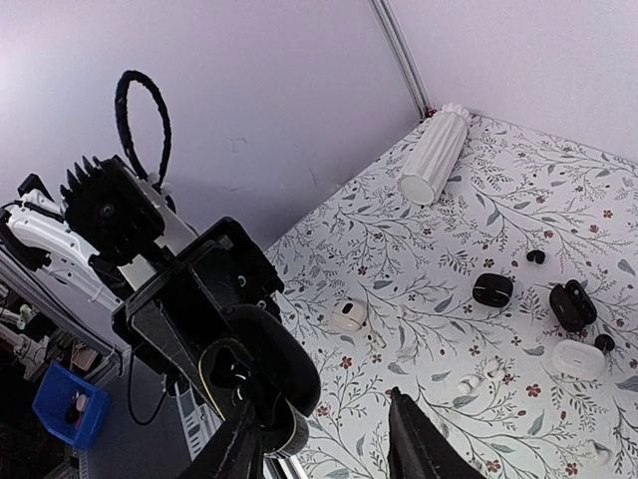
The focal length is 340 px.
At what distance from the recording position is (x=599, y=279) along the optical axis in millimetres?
338

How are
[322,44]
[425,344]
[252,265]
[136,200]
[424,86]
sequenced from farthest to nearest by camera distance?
[424,86], [322,44], [425,344], [252,265], [136,200]

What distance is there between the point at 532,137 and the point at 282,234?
602mm

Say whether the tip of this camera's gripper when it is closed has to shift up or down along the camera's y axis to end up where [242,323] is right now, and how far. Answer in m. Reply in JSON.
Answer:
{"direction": "up", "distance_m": 0.021}

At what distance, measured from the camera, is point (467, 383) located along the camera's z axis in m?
0.35

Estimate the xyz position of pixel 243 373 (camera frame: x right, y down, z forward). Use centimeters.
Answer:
(-2.8, 5.1, 11.7)

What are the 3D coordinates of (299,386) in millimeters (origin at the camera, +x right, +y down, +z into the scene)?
(-6, 46, 98)

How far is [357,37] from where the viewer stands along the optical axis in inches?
27.29

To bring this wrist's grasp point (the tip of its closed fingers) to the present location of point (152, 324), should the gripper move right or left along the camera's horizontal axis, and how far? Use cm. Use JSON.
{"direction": "left", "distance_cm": 8.6}

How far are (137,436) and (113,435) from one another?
94mm

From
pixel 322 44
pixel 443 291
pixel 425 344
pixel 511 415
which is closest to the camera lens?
pixel 511 415

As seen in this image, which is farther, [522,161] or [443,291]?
[522,161]

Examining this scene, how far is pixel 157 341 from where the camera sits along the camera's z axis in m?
0.15

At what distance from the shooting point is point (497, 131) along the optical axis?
629mm

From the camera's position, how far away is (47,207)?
12.88 inches

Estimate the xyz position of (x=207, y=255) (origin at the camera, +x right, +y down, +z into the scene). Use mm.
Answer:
(-59, 10, 172)

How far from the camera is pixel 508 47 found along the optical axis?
1.620 ft

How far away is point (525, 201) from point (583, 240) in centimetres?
12.5

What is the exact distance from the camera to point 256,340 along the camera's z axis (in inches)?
4.37

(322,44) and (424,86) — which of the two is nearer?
(322,44)

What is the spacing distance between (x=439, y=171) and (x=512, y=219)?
152mm

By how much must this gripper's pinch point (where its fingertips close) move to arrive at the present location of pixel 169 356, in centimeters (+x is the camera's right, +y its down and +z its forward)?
(-7.1, 0.3, 4.7)

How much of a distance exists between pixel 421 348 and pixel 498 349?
10.3cm

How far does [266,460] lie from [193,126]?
0.60 m

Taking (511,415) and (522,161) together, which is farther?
(522,161)

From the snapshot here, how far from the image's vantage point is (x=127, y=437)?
0.53 meters

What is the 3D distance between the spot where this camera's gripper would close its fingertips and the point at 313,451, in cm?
36.9
